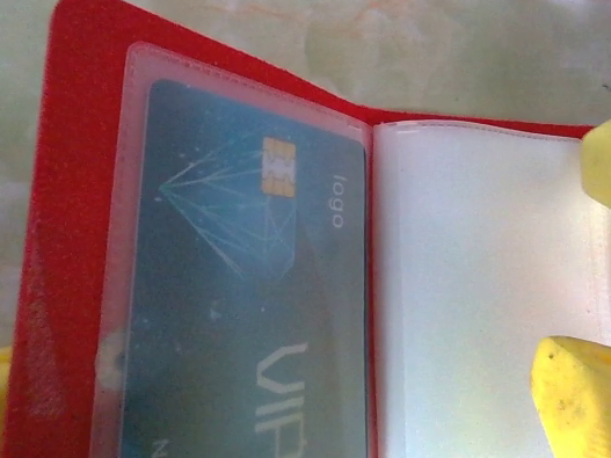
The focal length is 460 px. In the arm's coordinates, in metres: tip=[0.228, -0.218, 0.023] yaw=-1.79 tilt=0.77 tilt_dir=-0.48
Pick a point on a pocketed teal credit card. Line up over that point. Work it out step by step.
Pocketed teal credit card: at (247, 363)
Where the gripper would land: (310, 331)
Error right in the image ≈ -0.014 m
Error up in the image ≈ -0.004 m
Image right, in the arm's axes = (cos(yaw), sin(yaw)) = (cos(-1.79), sin(-1.79)) = (-0.217, -0.976)
Image up, in the arm's axes = (-sin(yaw), cos(yaw)) = (0.976, -0.217)
Move = error right × image right + error up × image up = -0.014 × (-0.217, -0.976) + (-0.004) × (0.976, -0.217) = (-0.001, 0.015) m
New position = tip + move = (0.228, -0.218) + (-0.001, 0.015) = (0.227, -0.203) m
Length of the move = √((-0.001)² + 0.015²) = 0.015 m
Lined up before moving (within 0.02 m)? 0.015 < 0.02, so yes
